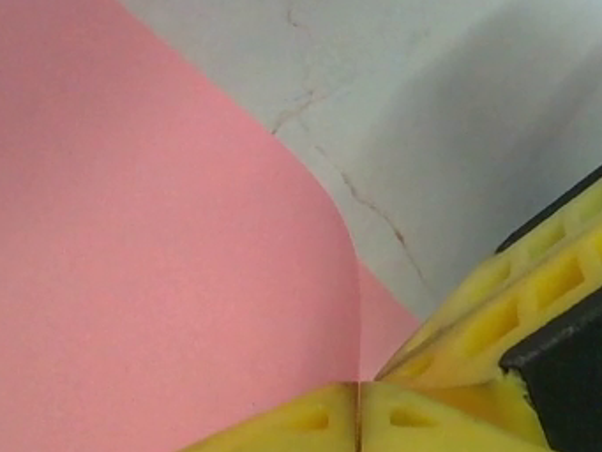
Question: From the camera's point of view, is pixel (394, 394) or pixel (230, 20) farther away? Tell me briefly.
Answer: Farther: pixel (230, 20)

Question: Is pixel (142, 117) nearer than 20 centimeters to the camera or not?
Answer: yes

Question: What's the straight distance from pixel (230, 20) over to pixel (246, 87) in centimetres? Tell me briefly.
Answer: Roughly 1.4 centimeters.

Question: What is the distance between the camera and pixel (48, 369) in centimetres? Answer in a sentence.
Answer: It's roughly 12.1 centimeters from the lens.

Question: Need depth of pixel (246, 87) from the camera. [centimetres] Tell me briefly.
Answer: 13.8 centimeters or so.

